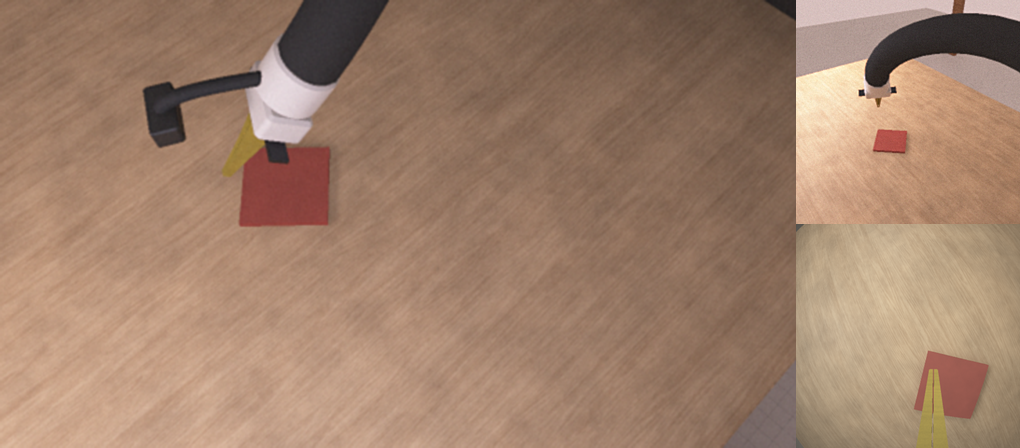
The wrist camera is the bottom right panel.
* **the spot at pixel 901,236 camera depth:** 8.9 in
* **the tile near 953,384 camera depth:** 7.9 in
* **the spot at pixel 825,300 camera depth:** 9.8 in
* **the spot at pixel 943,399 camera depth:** 8.0 in
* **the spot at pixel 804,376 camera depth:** 10.2 in
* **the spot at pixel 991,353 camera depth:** 7.9 in
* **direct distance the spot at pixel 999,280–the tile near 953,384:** 7.9 in
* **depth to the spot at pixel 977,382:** 7.7 in
